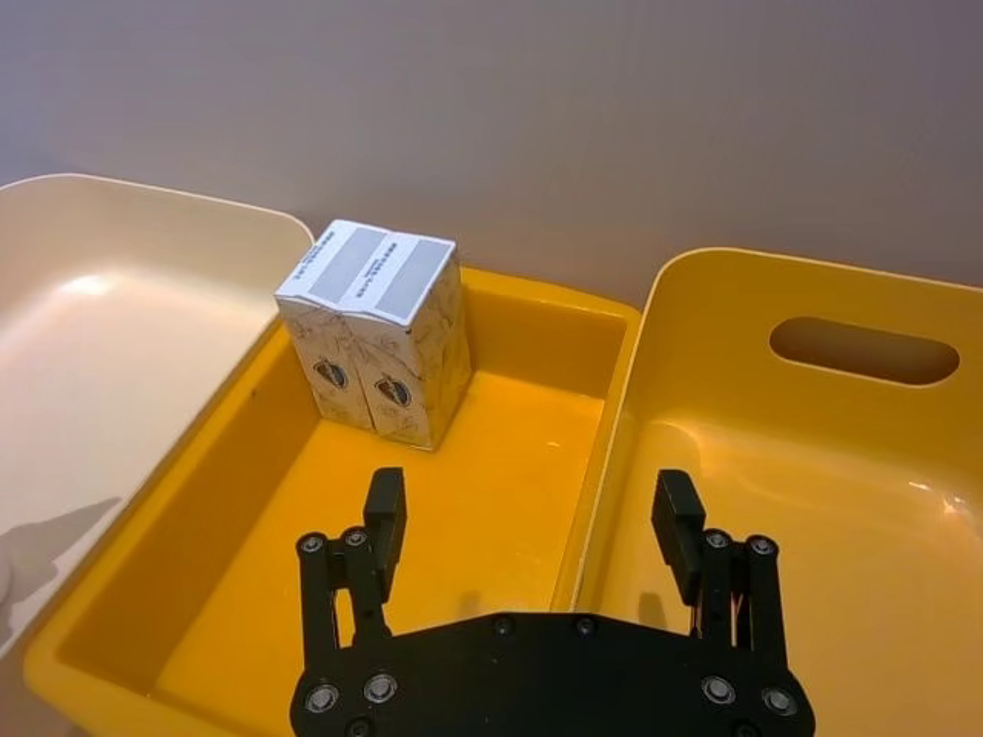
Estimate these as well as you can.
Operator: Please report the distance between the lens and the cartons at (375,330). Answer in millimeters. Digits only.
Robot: 269
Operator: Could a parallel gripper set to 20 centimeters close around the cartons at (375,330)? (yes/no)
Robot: Yes.
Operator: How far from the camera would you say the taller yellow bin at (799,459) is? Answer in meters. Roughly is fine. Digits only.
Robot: 0.32
